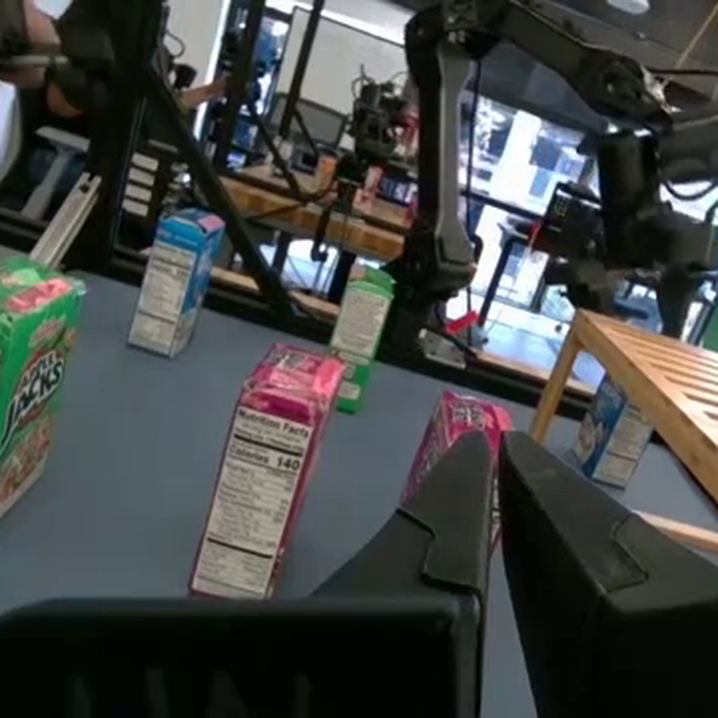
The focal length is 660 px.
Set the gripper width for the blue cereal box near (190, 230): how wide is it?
Approx. 2 in.
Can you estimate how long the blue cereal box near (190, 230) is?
Approx. 5 in.
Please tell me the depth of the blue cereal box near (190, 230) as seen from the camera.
Approx. 21 in.
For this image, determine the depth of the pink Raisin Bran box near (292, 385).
Approx. 12 in.
